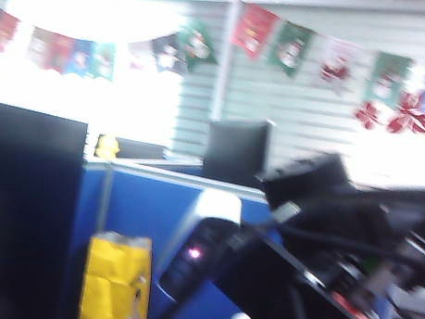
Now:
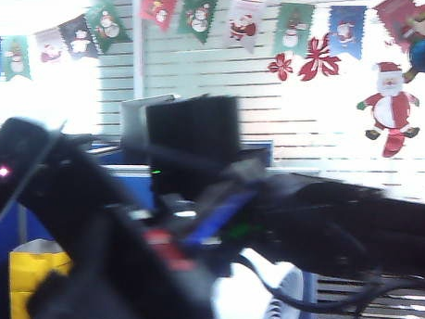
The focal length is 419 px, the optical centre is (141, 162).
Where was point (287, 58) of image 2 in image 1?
[376, 108]
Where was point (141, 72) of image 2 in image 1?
[222, 96]
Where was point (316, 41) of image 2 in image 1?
[411, 97]
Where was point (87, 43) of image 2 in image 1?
[176, 60]
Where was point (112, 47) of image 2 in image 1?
[198, 68]
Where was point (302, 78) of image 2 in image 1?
[388, 130]
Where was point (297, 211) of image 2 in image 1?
moved
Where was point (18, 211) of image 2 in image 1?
[101, 203]
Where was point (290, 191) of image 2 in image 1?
moved
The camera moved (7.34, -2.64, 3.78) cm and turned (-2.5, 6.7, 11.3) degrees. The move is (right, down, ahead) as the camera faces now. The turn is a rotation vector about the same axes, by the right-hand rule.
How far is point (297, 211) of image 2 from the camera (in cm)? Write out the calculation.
Same point in image 1: it moved, so can't triangulate
Estimated depth ≈ 26.0 cm
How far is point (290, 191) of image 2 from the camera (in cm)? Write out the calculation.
Same point in image 1: it moved, so can't triangulate
Estimated depth ≈ 27.0 cm
